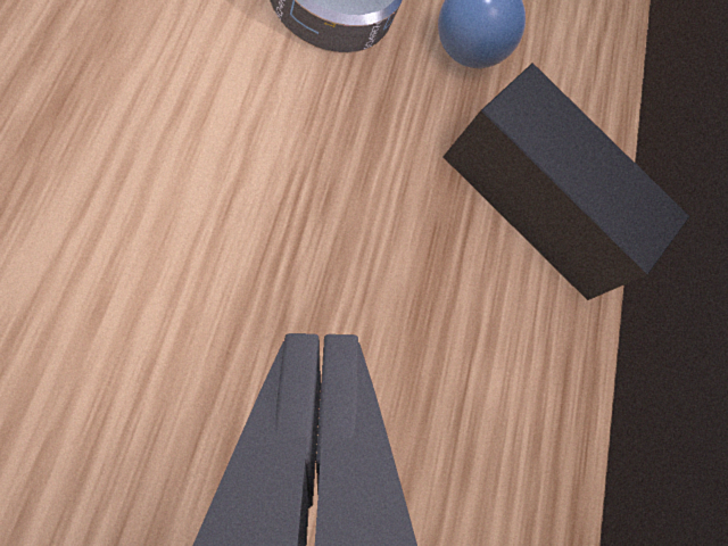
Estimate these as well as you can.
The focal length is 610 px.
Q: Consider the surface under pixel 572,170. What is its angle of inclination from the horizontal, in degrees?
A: 0 deg
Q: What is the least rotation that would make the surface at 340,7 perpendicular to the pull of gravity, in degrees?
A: 2 deg
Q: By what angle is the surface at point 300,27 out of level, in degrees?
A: 90 deg
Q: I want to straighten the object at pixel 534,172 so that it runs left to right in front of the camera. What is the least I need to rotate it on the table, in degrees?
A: 43 deg
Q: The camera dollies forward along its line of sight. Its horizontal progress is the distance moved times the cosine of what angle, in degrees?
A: 66 deg
